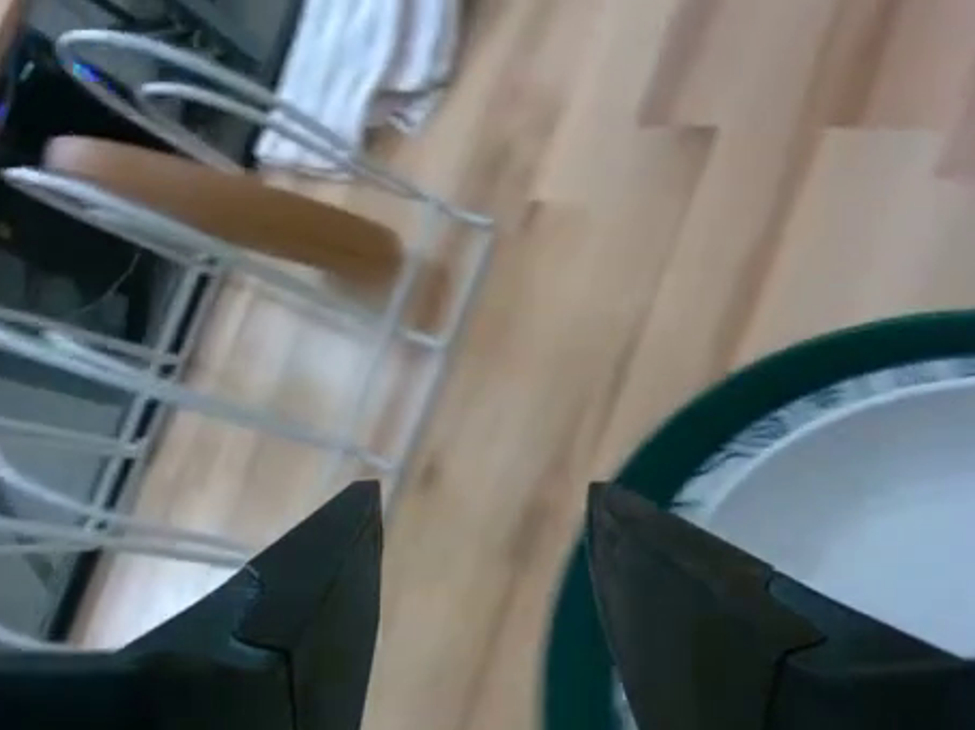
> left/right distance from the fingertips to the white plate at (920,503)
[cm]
14.5 cm to the right
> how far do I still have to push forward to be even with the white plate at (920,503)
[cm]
approximately 9.4 cm
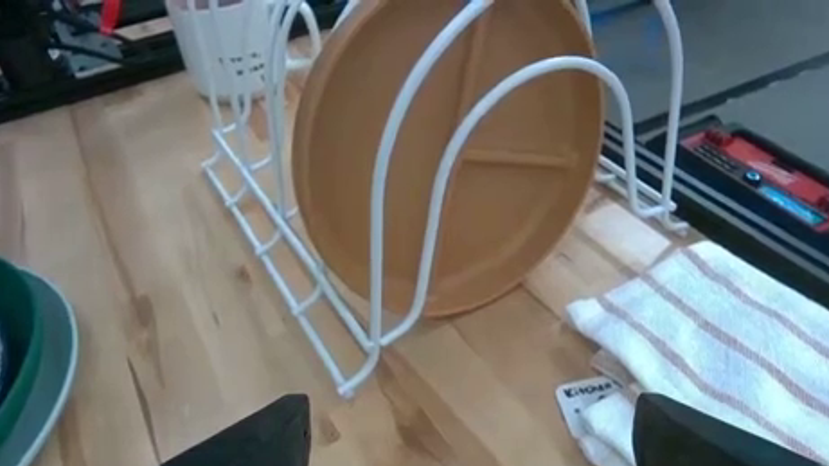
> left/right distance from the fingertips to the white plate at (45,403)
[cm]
21.8 cm to the left
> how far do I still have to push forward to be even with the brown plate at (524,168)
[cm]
approximately 24.7 cm
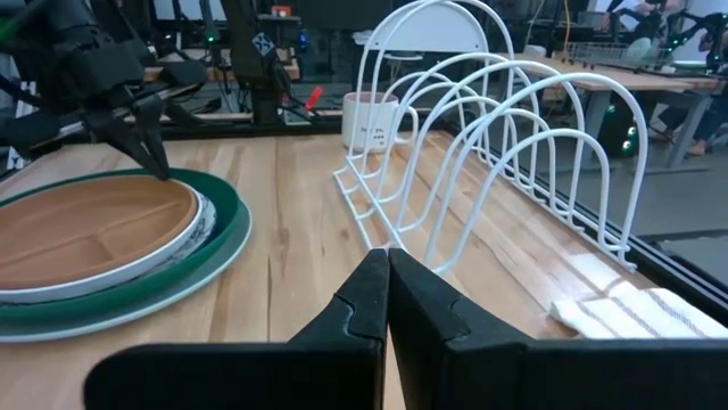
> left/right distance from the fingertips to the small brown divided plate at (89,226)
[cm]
27.8 cm to the left
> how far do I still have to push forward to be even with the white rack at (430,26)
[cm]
approximately 42.2 cm
